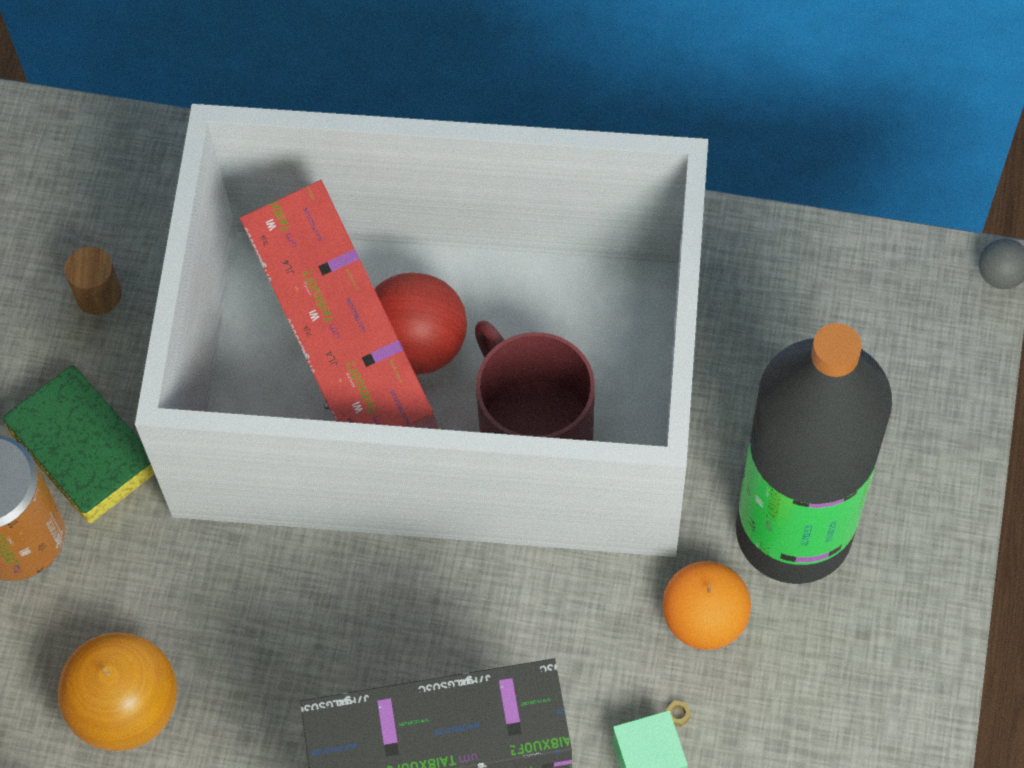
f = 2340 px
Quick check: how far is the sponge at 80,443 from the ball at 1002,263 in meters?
0.7
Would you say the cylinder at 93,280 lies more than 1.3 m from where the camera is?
Yes
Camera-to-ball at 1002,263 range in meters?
1.8
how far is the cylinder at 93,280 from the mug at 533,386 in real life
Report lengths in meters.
0.3
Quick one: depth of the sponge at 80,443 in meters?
1.8
